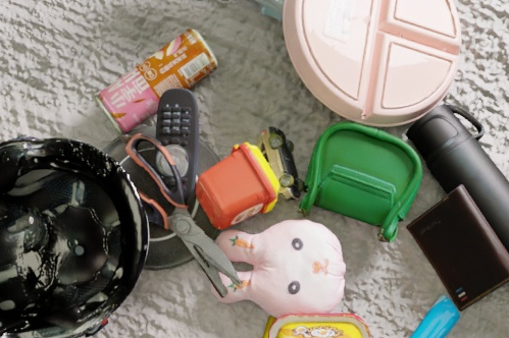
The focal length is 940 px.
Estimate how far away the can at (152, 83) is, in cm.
112.4
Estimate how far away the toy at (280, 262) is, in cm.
109.7
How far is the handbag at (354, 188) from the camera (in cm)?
109.1
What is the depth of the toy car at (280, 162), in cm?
111.3
